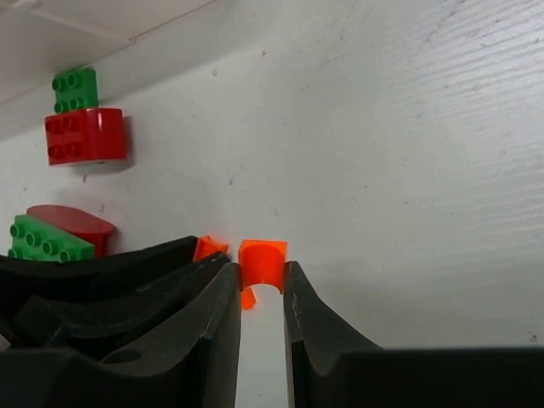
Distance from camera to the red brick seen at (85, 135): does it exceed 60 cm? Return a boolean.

false

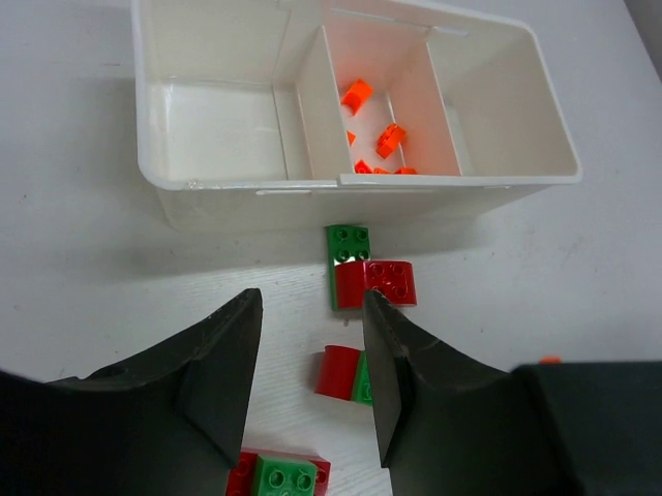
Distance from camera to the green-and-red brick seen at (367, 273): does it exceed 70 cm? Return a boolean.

false

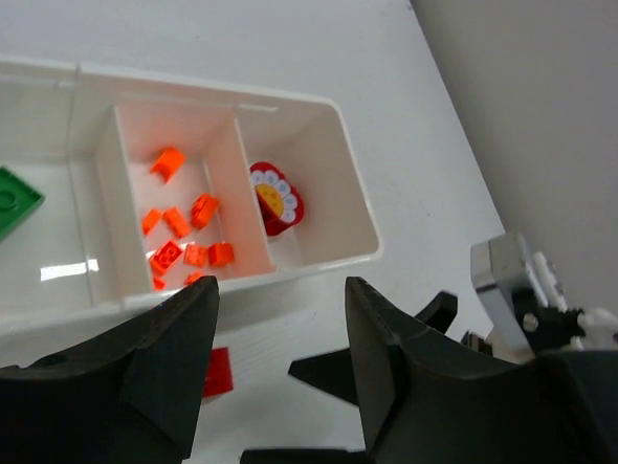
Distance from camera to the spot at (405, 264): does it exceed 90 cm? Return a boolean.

false

